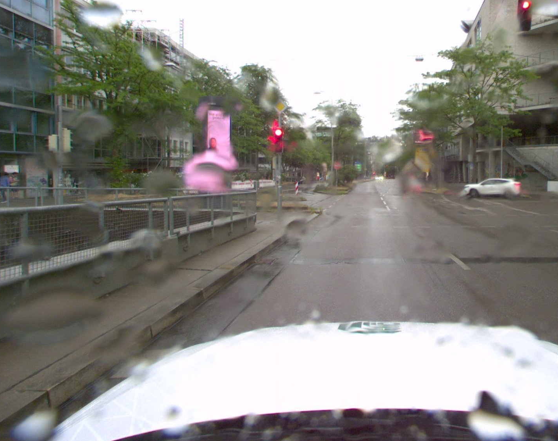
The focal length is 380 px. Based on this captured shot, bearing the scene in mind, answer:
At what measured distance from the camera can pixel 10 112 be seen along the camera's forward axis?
29096mm

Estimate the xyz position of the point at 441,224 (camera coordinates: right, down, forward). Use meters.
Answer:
(5.43, 0.18, 11.86)

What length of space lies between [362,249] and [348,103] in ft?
137

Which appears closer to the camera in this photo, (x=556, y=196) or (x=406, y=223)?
(x=406, y=223)

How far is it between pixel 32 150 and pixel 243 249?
93.8ft

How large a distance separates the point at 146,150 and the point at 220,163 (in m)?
27.8

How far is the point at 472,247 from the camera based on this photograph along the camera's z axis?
25.5ft

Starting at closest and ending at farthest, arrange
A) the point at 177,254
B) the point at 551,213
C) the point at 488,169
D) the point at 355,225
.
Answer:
the point at 177,254
the point at 355,225
the point at 551,213
the point at 488,169

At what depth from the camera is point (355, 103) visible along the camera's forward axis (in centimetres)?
4554

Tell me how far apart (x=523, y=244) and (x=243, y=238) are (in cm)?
653

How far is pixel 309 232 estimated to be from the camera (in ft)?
36.2

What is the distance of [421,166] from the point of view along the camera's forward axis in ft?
127

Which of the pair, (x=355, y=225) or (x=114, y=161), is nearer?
(x=355, y=225)

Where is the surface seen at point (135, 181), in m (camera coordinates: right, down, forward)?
(-11.46, -3.39, 35.12)

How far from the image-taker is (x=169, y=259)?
6.57 meters

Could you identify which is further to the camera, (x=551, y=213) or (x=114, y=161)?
(x=114, y=161)

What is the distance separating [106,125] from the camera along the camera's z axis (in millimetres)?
30641

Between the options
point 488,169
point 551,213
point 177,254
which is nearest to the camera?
point 177,254

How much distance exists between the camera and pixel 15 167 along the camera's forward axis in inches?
1180

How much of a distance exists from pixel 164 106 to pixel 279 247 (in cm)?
2628

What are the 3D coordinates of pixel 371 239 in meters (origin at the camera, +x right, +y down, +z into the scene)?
(2.42, 0.49, 9.50)

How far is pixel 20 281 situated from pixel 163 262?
2.40 metres

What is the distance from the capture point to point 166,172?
128ft
